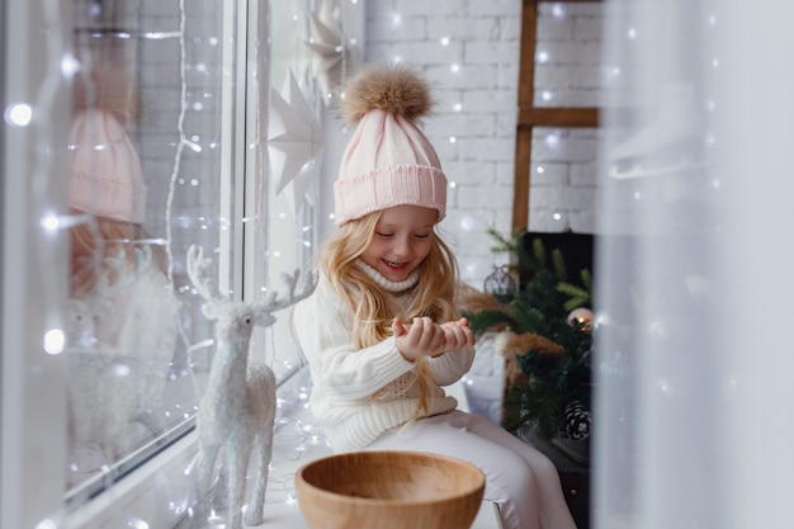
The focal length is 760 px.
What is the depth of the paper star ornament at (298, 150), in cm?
155.9
